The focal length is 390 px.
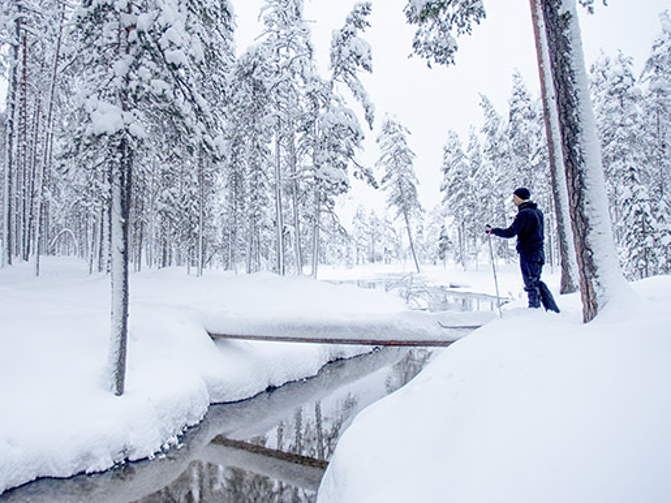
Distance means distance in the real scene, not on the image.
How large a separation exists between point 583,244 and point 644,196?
18.4 meters

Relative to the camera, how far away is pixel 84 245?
4222 cm

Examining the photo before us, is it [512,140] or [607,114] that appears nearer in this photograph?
[607,114]

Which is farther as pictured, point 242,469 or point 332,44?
point 332,44

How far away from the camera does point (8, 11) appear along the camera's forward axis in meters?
16.5

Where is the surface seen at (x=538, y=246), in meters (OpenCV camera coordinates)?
(3.42, -0.08, 6.71)

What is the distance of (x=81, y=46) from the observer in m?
7.31

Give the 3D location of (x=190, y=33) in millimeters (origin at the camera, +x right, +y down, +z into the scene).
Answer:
(-2927, -4400, 7790)

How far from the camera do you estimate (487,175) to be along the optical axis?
35.1 meters

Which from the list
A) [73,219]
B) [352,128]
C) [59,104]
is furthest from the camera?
[73,219]

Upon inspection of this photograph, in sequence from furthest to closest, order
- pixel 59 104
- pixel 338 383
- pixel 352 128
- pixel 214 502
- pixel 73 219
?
pixel 73 219 > pixel 59 104 > pixel 352 128 > pixel 338 383 > pixel 214 502

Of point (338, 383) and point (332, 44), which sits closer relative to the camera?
point (338, 383)

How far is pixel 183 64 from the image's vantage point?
6.79 metres

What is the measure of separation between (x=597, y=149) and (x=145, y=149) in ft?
23.9

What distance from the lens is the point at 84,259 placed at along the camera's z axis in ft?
113

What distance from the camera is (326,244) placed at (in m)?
68.2

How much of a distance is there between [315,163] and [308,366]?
9804mm

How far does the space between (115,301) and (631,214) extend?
2242cm

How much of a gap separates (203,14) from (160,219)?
715 inches

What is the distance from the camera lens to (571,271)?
32.4ft

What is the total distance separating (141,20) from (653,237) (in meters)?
22.5

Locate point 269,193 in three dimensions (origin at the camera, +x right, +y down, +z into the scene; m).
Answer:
(-5.80, -5.01, 33.64)

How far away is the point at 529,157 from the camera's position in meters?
31.4
